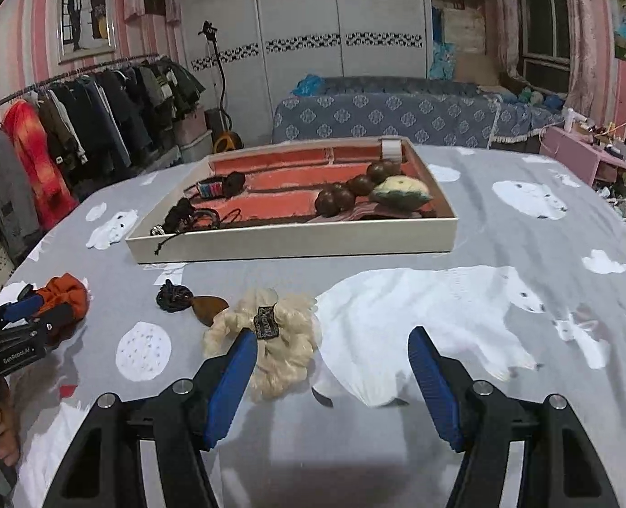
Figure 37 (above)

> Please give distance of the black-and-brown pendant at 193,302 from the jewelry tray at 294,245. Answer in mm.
96 mm.
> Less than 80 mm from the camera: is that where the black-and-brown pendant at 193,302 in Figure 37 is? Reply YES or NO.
NO.
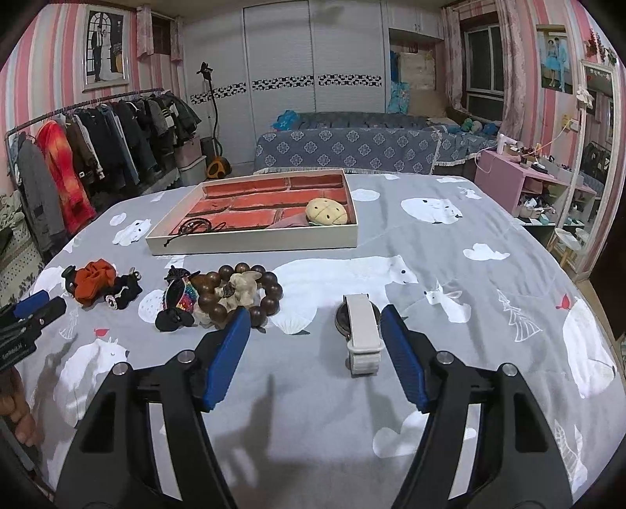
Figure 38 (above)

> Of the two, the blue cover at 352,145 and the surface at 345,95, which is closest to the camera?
The blue cover at 352,145.
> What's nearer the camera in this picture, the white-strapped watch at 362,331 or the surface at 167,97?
The white-strapped watch at 362,331.
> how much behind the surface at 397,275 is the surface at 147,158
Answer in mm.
1265 mm.
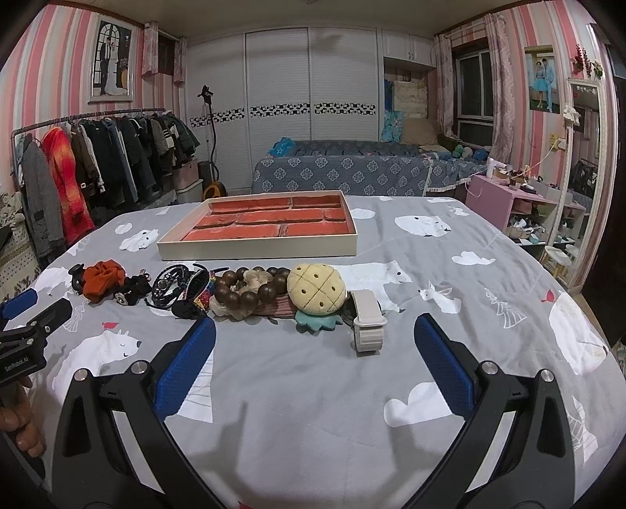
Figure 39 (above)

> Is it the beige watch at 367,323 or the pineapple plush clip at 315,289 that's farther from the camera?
The pineapple plush clip.
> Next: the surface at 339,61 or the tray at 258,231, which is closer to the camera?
The tray at 258,231.
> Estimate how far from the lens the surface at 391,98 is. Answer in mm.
3036 mm.
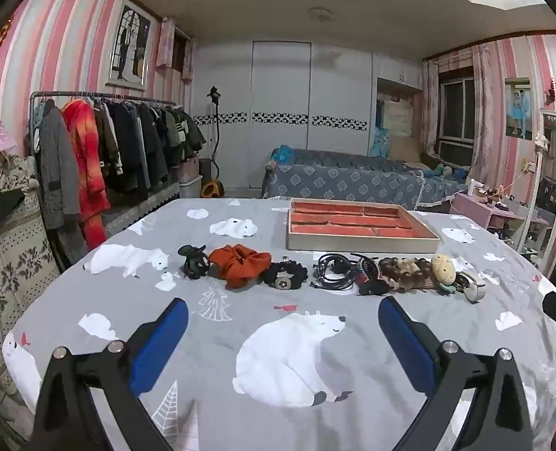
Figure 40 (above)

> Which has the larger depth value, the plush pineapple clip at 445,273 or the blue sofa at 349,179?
The blue sofa.
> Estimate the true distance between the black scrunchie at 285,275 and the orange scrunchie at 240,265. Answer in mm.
77 mm.
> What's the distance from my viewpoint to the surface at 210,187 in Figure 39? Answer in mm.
3042 mm.
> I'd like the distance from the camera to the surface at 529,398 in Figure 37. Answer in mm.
110 mm.
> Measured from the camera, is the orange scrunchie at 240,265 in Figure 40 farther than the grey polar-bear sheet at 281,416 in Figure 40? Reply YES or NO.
YES.
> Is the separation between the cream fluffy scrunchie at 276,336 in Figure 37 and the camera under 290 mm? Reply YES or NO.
YES.
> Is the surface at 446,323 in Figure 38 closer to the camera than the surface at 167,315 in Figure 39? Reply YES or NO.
YES.
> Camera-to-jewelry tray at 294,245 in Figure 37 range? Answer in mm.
237 mm.
